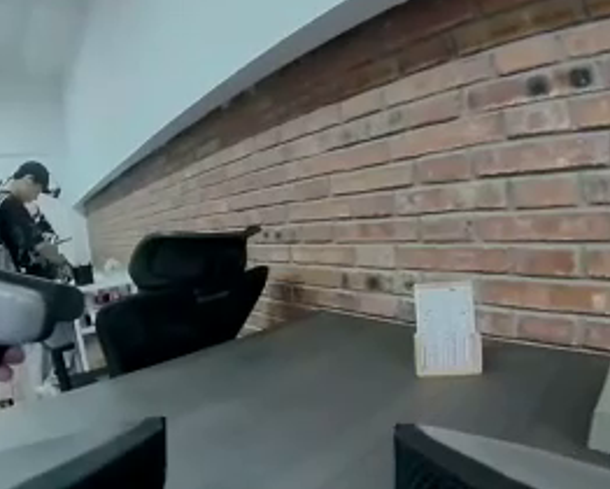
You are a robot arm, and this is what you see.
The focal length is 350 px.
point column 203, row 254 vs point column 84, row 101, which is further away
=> point column 84, row 101
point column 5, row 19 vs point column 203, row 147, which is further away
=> point column 5, row 19
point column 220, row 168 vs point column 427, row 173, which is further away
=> point column 220, row 168
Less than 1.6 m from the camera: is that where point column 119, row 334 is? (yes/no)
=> yes
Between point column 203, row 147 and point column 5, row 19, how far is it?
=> ~2.94 m
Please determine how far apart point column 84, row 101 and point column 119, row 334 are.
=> ~2.51 m
